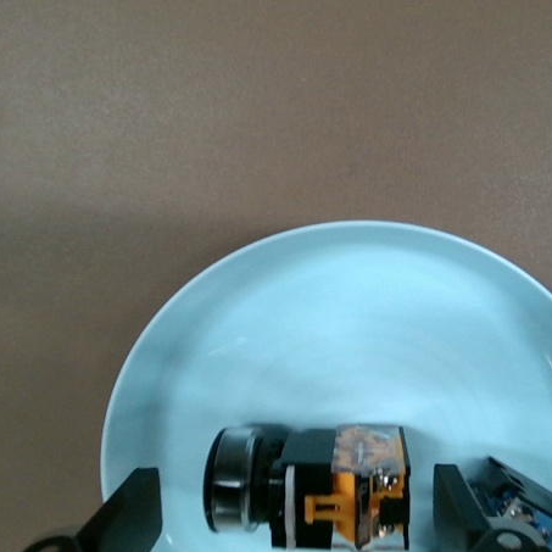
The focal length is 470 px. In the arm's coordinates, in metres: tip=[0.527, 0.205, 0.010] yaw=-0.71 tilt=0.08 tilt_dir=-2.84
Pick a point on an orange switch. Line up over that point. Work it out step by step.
Orange switch: at (314, 489)
Spot straight below the gripper: (299, 476)
Error right in the picture ≈ 0.007 m
Error up in the picture ≈ 0.004 m
Picture right, in the arm's axes = (cos(yaw), sin(yaw)) = (cos(-0.71), sin(-0.71)) = (0.758, -0.652)
Picture up, in the arm's axes = (-sin(yaw), cos(yaw)) = (0.652, 0.758)
Move = error right × picture right + error up × picture up = 0.007 × (0.758, -0.652) + 0.004 × (0.652, 0.758) = (0.008, -0.002) m
Target = tip + move = (0.527, 0.205) + (0.008, -0.002) = (0.535, 0.203) m
Distance to move = √(0.008² + (-0.002)²) = 0.008 m
Lined up before the move (within 0.02 m)? 0.008 < 0.02, so yes
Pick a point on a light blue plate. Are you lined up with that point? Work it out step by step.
Light blue plate: at (361, 317)
Spot straight below the gripper: (299, 476)
Error right in the picture ≈ 0.022 m
Error up in the picture ≈ 0.052 m
Picture right, in the arm's axes = (cos(yaw), sin(yaw)) = (cos(-0.71), sin(-0.71)) = (0.758, -0.652)
Picture up, in the arm's axes = (-sin(yaw), cos(yaw)) = (0.652, 0.758)
Move = error right × picture right + error up × picture up = 0.022 × (0.758, -0.652) + 0.052 × (0.652, 0.758) = (0.051, 0.025) m
Target = tip + move = (0.527, 0.205) + (0.051, 0.025) = (0.578, 0.230) m
Distance to move = √(0.051² + 0.025²) = 0.057 m
Lined up (within 0.02 m)? 0.057 ≥ 0.02, so no
